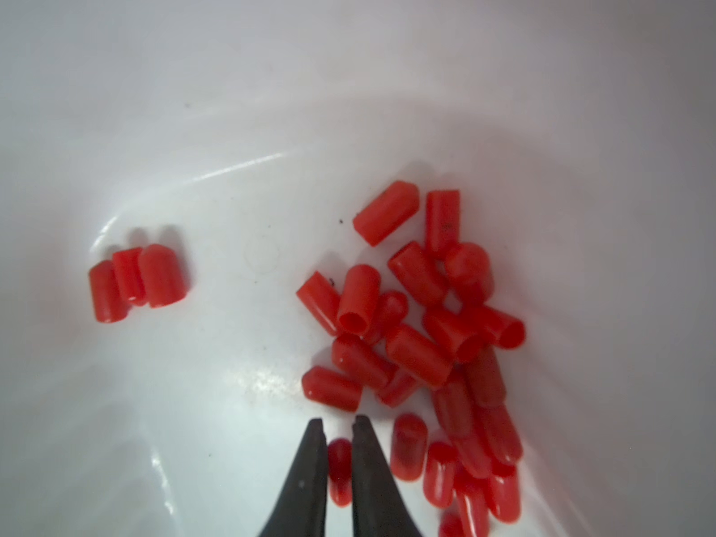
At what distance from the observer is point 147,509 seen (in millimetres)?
117

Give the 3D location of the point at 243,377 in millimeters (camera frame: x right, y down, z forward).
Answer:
(-42, 37, 107)

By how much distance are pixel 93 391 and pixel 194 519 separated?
6.6 centimetres

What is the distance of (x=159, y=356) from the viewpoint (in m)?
0.108

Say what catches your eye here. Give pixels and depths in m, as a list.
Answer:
- screw protection sleeves (418, 355): 0.087 m

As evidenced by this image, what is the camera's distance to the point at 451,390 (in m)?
0.094

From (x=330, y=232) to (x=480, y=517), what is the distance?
0.327 ft

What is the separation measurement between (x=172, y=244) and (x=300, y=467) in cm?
7.6

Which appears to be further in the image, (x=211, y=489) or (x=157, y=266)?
(x=211, y=489)

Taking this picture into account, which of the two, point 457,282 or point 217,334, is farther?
point 217,334

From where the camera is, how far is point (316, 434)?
0.277 feet

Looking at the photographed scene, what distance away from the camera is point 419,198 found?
0.292ft

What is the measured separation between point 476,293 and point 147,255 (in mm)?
101

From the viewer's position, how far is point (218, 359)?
107mm

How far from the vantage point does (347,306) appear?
8.5 cm

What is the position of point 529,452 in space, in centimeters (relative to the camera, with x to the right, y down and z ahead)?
(5.5, 5.6, 10.4)

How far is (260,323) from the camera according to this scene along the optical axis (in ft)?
0.337

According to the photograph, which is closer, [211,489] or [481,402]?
[481,402]
